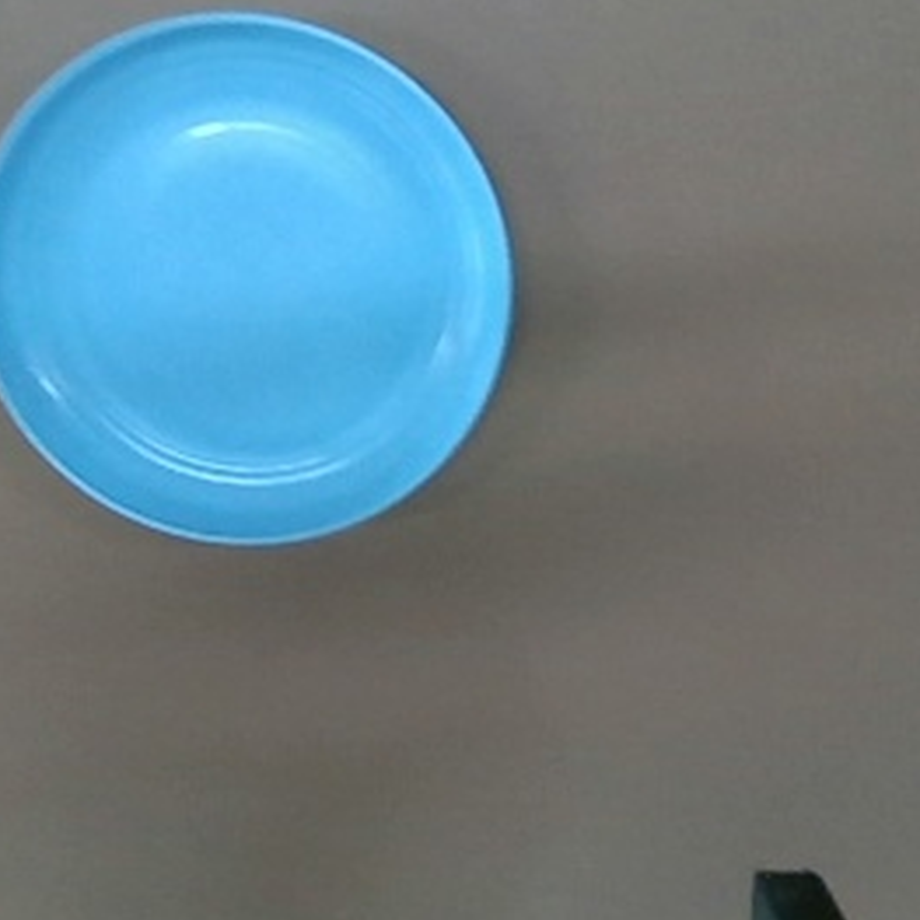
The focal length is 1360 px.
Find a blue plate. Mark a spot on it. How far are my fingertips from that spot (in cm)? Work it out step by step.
Where the fingertips would meet: at (356, 902), depth ≈ 16.4 cm
Blue plate: at (243, 278), depth ≈ 51.4 cm
Ahead = object depth − fingertip depth = 51.4 − 16.4 = 35.0 cm
Right of the fingertips ≈ -6.5 cm
Down from the fingertips ≈ -10.4 cm
Distance = √(ahead² + right² + down²) = √(35.0² + (-6.5)² + (-10.4)²) = 37.1 cm
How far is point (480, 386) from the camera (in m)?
0.51
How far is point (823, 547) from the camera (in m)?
0.55
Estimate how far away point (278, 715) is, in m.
0.57
